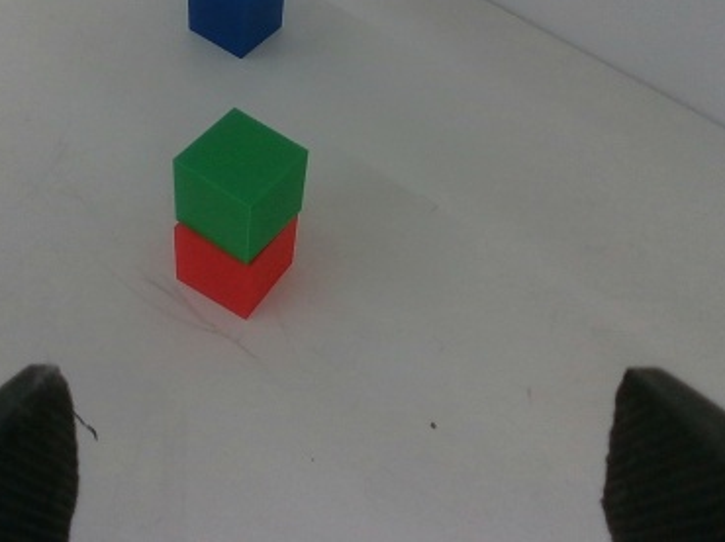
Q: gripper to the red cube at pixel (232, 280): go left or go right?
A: Left.
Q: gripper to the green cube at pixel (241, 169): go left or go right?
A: Left.
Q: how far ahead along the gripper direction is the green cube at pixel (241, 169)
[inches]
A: Roughly 12.6 inches ahead of the tips.
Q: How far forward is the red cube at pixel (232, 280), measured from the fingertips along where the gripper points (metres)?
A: Around 0.349 metres to go.
